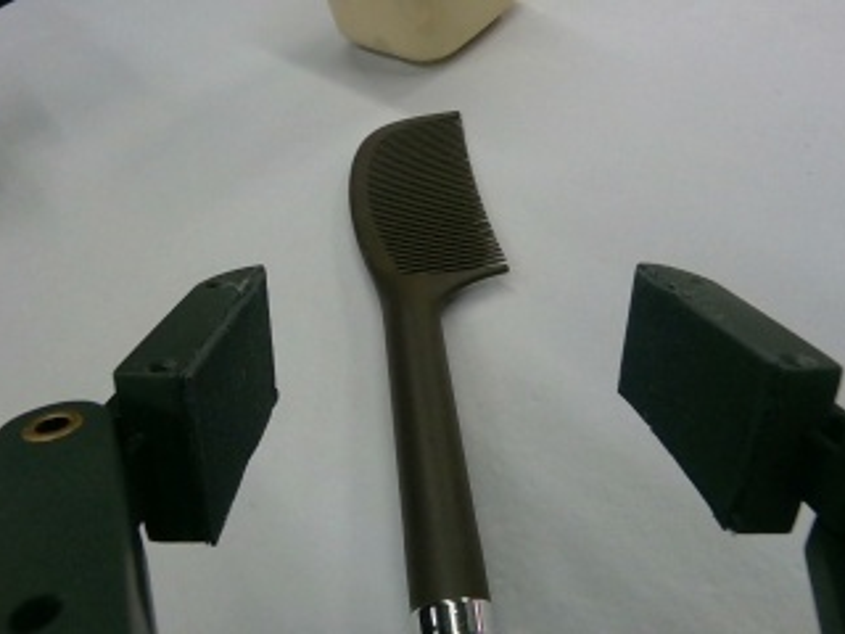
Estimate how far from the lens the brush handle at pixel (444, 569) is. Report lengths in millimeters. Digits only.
134
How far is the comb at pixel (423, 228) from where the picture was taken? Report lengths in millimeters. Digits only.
217
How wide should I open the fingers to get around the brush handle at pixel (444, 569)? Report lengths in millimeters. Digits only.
17
